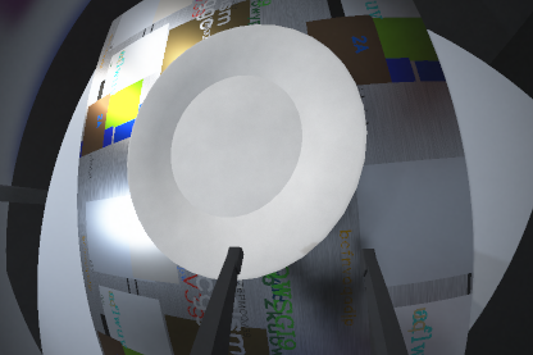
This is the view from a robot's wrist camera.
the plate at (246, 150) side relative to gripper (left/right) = left
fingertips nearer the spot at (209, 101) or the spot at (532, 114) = spot at (209, 101)
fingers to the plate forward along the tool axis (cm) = 7.9
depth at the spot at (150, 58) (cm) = 22.6
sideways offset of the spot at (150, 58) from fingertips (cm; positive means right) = -18.5
